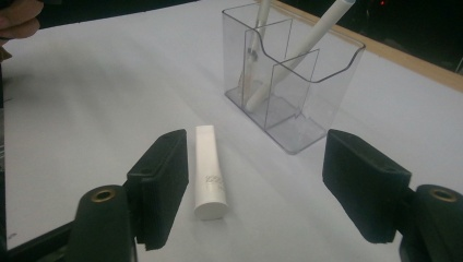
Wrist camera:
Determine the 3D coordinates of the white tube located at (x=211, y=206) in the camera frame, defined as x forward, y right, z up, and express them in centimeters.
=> (17.5, -1.5, -5.6)
